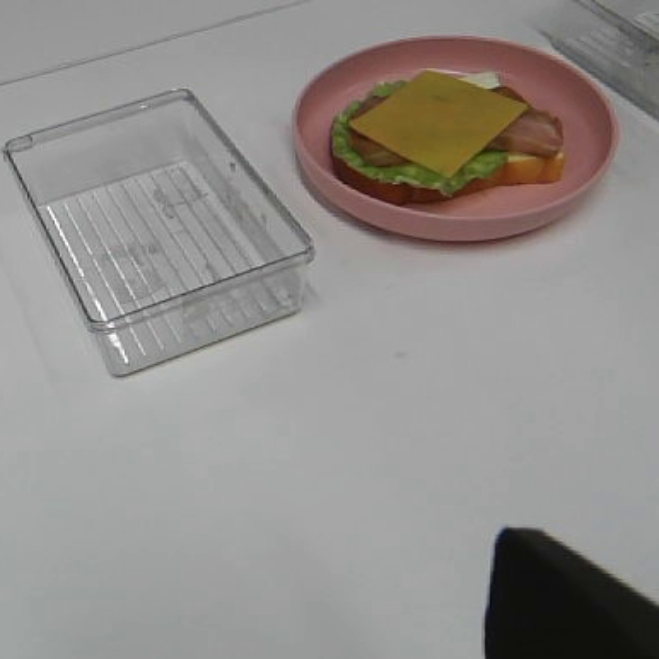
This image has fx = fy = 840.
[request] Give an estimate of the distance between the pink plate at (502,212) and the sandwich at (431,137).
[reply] ~7 centimeters
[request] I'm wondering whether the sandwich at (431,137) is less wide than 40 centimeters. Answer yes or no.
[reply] yes
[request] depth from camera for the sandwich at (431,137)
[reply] ~55 centimeters
